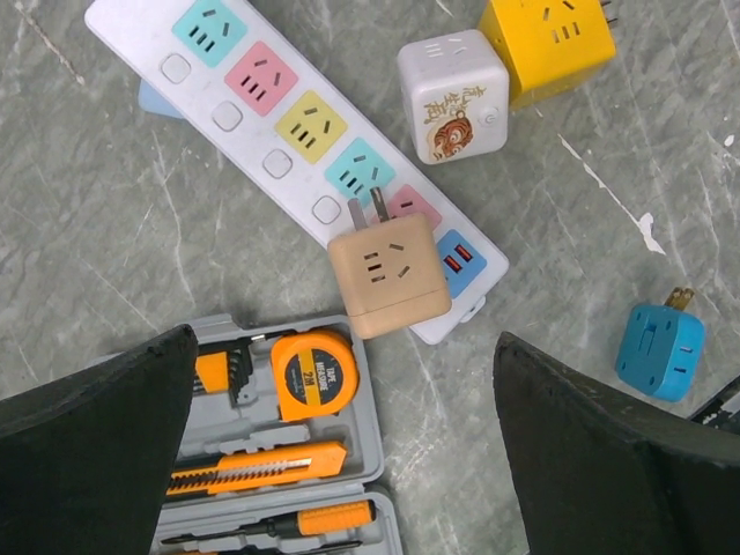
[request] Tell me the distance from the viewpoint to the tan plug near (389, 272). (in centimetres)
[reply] 27 centimetres
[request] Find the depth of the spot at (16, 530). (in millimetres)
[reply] 71 millimetres
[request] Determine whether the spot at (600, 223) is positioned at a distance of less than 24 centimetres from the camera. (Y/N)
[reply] N
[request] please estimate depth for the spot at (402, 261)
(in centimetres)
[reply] 27 centimetres
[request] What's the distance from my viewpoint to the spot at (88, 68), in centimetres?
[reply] 36 centimetres
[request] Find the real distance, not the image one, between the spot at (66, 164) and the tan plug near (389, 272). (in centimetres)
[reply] 27 centimetres
